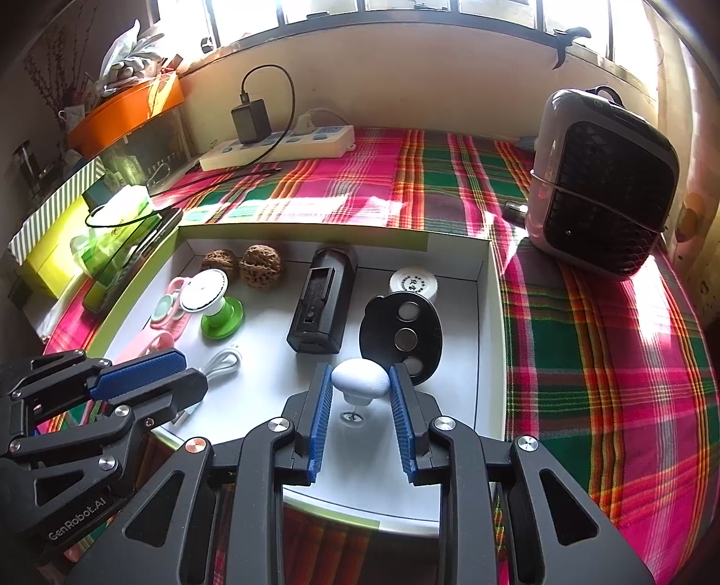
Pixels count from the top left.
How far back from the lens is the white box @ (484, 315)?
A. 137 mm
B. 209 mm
A. 137 mm
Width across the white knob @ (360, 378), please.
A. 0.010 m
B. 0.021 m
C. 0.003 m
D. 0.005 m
B. 0.021 m
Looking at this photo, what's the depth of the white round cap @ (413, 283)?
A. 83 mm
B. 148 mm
B. 148 mm
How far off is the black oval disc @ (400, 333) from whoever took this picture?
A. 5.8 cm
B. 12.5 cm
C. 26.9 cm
B. 12.5 cm
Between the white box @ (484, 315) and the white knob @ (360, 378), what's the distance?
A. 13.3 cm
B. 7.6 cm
B. 7.6 cm
